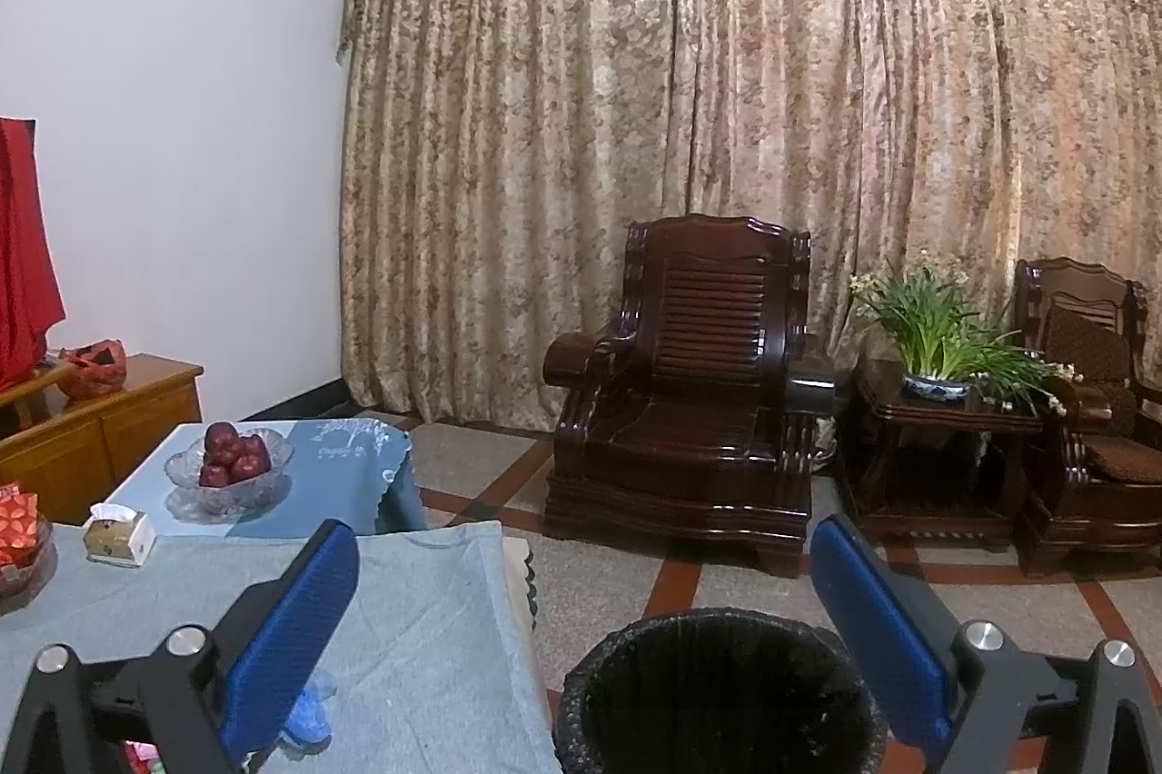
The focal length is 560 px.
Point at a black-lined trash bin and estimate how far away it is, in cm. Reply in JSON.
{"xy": [713, 736], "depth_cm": 61.0}
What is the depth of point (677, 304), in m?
2.088
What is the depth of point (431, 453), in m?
2.351
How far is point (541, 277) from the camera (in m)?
2.481
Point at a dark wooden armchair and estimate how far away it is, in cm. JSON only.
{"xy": [688, 424], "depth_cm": 177.8}
